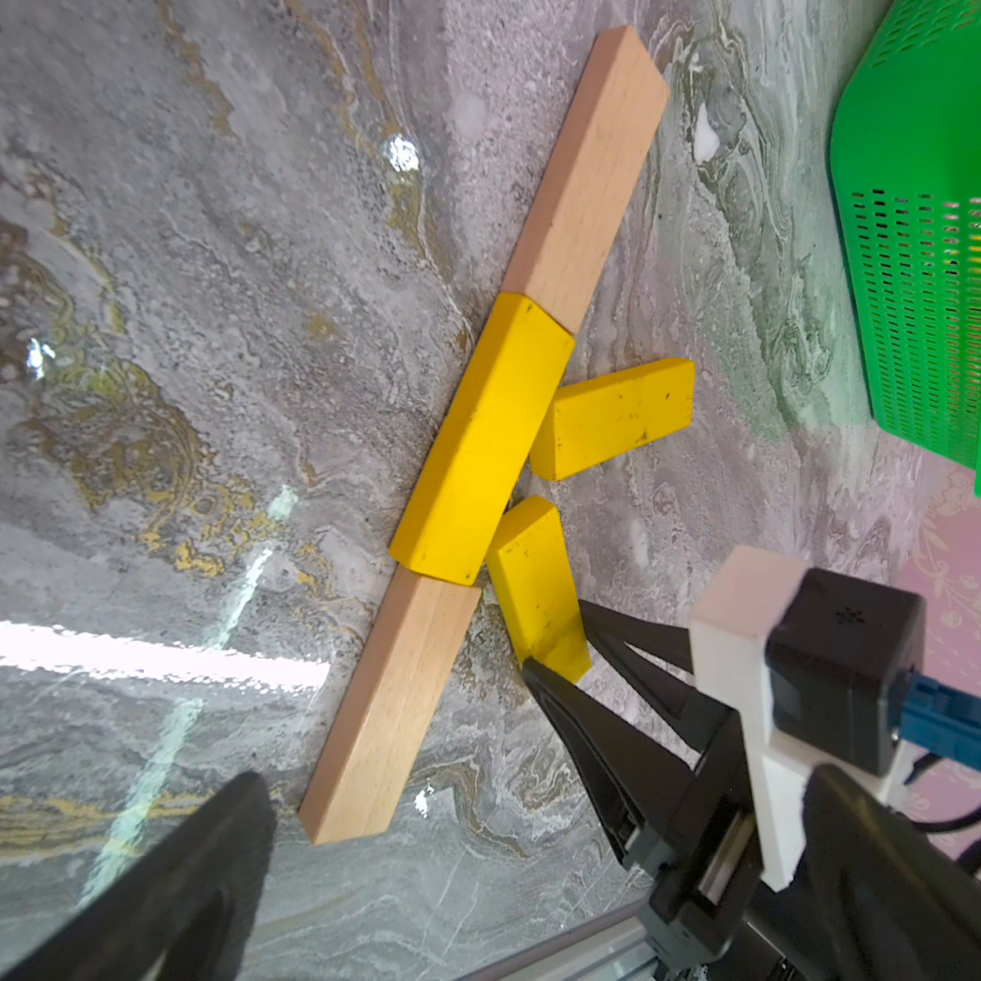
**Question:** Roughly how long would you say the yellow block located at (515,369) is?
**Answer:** The real-world length of the yellow block located at (515,369) comes to approximately 9.0 cm.

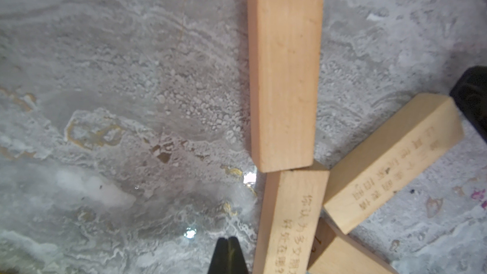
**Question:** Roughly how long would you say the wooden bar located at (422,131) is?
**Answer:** The real-world length of the wooden bar located at (422,131) comes to approximately 7.5 cm.

